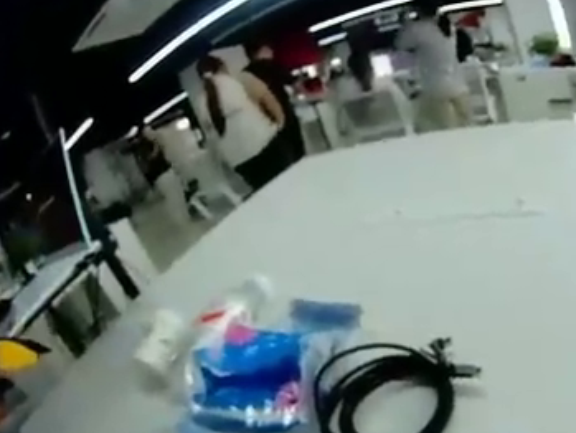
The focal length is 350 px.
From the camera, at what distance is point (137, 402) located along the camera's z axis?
358 mm

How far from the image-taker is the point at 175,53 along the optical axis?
13.901ft

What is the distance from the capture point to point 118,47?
3.48m

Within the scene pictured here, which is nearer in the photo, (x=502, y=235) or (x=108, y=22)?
(x=502, y=235)

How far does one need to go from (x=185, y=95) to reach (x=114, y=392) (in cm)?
463.7

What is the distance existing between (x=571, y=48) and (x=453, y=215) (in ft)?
13.52

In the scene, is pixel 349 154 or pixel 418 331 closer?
pixel 418 331

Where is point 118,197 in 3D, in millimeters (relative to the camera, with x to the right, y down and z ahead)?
(-2296, -347, 4368)

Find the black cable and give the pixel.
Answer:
(383, 402)

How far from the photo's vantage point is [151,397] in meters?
0.36

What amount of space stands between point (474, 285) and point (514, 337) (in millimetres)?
88

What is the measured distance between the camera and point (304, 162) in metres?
1.21

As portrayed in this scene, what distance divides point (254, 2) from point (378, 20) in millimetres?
1661

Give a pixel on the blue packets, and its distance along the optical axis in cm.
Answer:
(248,372), 28.5 cm

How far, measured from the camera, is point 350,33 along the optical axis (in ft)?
9.73

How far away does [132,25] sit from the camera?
9.126ft

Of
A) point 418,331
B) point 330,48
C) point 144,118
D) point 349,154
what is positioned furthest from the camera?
point 144,118

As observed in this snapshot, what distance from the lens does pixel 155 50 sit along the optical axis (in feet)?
13.06

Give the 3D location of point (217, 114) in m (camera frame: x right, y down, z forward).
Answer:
(-0.445, -0.648, 2.111)
